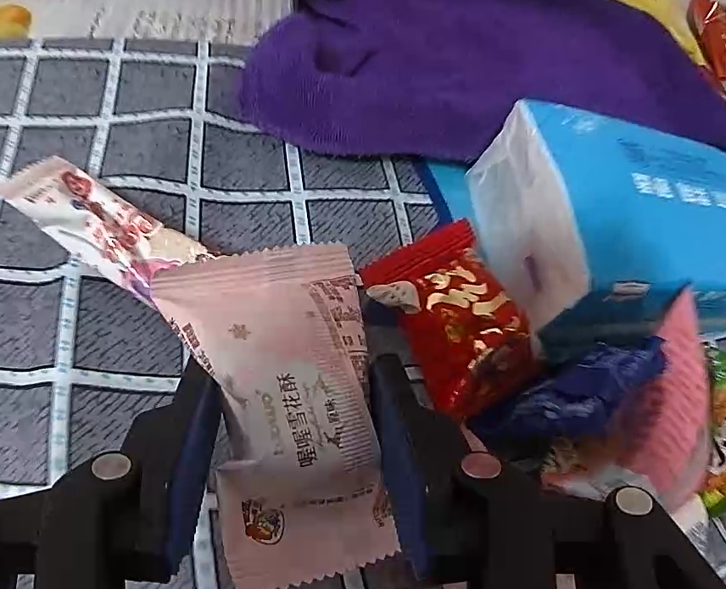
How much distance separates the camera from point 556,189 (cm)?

17.1 centimeters.

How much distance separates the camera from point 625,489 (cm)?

7.6 centimeters.

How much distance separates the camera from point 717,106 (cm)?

31.1 centimeters.

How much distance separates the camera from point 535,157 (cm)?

18.3 centimeters.

